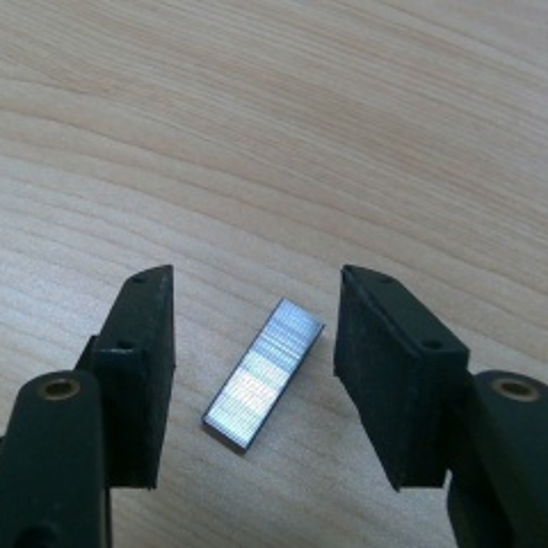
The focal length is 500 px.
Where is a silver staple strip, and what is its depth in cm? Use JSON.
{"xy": [252, 391], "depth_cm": 11.3}
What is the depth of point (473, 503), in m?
0.065
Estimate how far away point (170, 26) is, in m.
0.173
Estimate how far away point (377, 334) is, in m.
0.081
